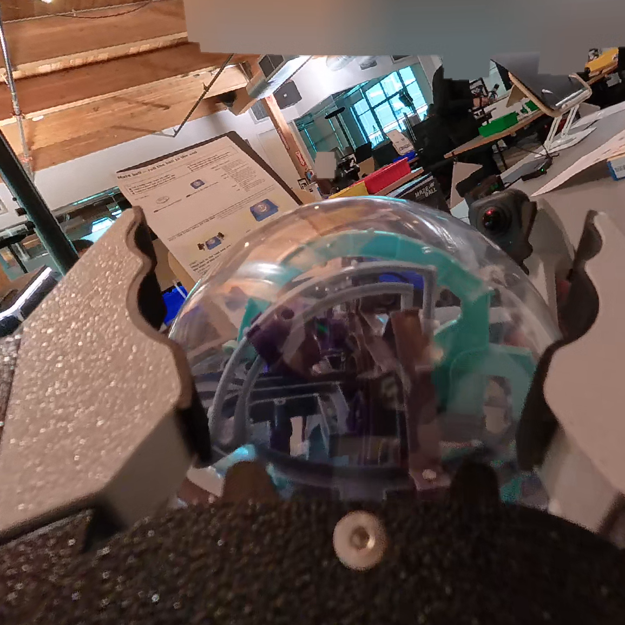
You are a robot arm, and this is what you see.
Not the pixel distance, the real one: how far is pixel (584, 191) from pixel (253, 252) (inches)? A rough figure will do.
38 inches.
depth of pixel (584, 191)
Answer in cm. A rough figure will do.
86 centimetres.
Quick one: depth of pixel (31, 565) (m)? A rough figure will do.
0.06 metres.
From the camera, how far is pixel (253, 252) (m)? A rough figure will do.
0.15 metres.
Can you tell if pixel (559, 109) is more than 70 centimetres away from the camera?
Yes.
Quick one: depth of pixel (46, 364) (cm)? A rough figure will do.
8 centimetres.
